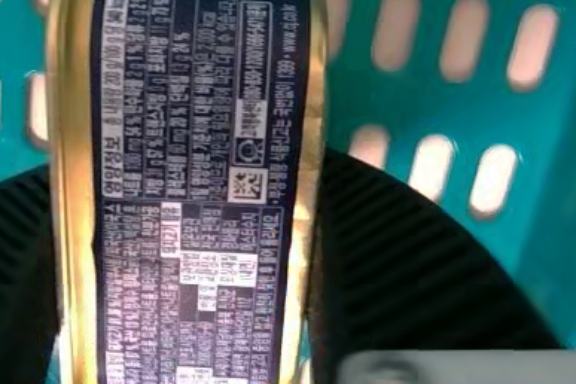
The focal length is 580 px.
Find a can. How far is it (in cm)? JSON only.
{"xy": [189, 194], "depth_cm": 10.7}
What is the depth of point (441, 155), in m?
0.16
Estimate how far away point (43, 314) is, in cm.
10.3
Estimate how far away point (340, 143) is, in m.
0.16
